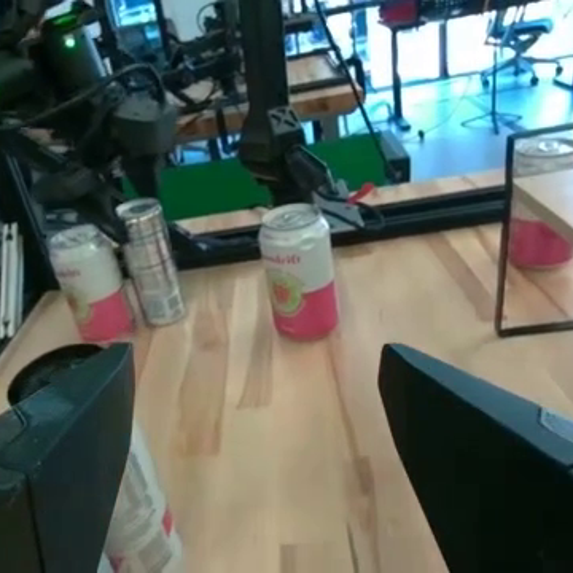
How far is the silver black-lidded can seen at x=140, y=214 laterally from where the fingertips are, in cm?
Just about 9.5 centimeters to the left.
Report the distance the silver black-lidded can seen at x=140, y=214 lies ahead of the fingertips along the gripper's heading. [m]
0.434 meters.
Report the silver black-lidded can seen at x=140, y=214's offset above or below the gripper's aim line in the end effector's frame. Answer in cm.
You'd move 6.7 centimeters down.
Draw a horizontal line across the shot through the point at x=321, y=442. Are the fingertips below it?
No.
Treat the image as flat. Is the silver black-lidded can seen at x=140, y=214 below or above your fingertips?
In the image, the silver black-lidded can seen at x=140, y=214 is above the fingertips.
